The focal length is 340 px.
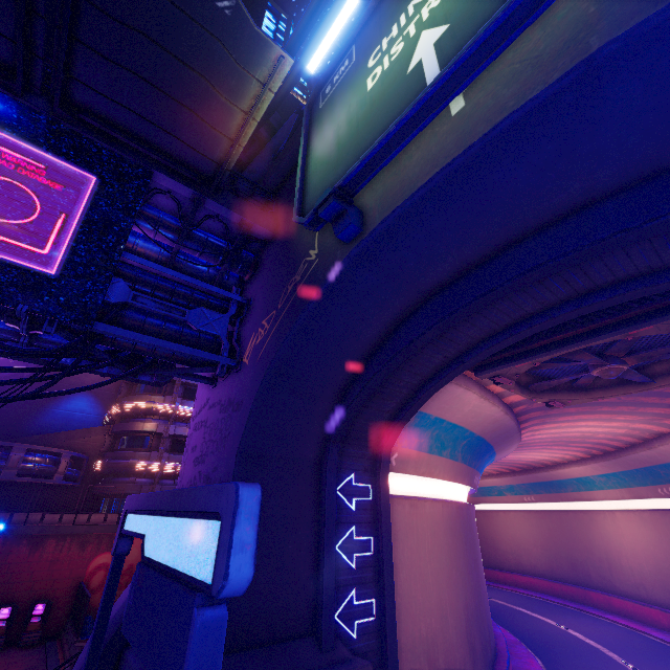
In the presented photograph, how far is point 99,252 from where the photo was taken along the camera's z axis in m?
7.99

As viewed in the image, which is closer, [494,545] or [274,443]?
[274,443]

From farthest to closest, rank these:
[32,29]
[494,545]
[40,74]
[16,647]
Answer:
[494,545] → [16,647] → [40,74] → [32,29]

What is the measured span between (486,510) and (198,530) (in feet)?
164

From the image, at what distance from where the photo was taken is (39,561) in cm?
2112

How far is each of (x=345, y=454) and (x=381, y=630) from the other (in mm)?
4490

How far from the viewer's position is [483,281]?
7203 millimetres

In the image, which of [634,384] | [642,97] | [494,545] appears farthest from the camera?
[494,545]

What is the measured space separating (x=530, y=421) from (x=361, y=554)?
13.3 m

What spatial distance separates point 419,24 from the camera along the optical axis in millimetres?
6195

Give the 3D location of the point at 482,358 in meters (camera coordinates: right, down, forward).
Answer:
(4.10, 0.66, 9.33)

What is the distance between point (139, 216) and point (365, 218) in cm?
681

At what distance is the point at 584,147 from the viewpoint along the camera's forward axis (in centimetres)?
495

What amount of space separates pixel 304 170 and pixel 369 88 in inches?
95.3

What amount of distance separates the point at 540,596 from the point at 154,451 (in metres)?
39.5

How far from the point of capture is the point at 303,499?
894 centimetres

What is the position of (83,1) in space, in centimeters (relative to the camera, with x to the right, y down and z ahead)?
(-488, -647, 650)

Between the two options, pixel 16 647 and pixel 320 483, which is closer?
pixel 320 483

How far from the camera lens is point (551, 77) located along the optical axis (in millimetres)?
4281

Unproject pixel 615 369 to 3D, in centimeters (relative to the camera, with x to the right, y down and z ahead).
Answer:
(796, 97, 952)

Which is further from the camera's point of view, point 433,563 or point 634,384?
point 433,563

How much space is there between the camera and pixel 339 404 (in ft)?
32.1

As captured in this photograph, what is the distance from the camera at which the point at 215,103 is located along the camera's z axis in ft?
26.5
